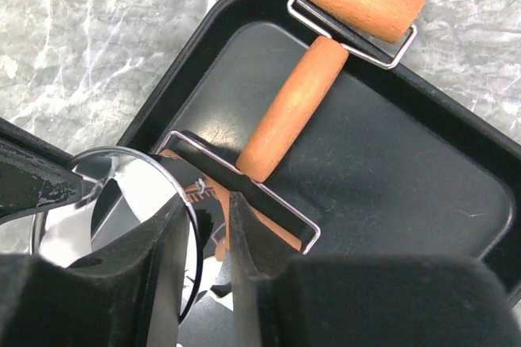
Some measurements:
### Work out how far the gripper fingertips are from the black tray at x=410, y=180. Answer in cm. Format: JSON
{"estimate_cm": 14.4}

